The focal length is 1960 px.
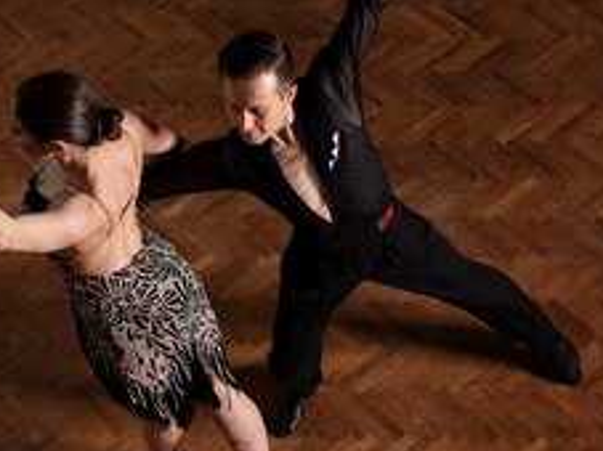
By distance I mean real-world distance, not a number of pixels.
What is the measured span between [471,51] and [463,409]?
4.42 ft

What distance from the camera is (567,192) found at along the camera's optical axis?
5.27 metres

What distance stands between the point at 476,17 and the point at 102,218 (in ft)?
7.39

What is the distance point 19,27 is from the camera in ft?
19.2

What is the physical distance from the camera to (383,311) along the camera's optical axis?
197 inches

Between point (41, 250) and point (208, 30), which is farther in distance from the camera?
point (208, 30)

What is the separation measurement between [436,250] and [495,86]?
1337 millimetres

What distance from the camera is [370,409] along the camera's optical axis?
4.76 m

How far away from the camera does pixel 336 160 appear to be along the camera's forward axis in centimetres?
407

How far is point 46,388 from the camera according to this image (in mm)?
4856

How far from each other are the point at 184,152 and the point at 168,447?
27.2 inches

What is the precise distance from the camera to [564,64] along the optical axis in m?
5.65

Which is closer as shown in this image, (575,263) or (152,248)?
(152,248)

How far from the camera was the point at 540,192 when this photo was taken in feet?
17.3

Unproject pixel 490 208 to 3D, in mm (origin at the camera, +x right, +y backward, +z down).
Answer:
(504, -5246, -47)

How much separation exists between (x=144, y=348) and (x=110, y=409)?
77 centimetres

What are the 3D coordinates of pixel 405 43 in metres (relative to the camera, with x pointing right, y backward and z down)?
(0.30, -5.72, -0.53)

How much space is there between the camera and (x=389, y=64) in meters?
5.65

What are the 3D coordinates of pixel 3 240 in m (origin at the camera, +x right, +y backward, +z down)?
(-0.55, -3.63, 0.03)

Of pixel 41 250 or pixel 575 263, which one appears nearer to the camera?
pixel 41 250

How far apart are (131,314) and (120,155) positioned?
1.12 ft
